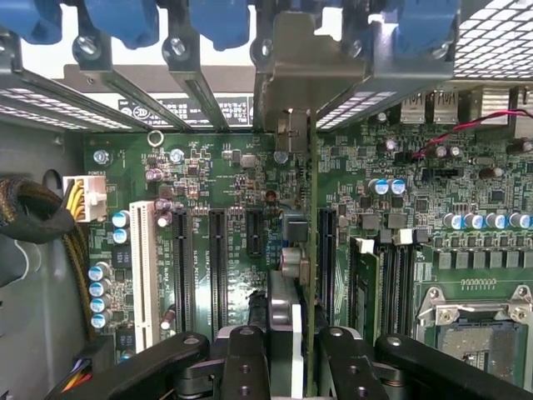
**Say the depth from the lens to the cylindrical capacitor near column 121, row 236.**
0.179 metres

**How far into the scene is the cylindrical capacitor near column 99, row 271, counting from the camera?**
0.178 metres

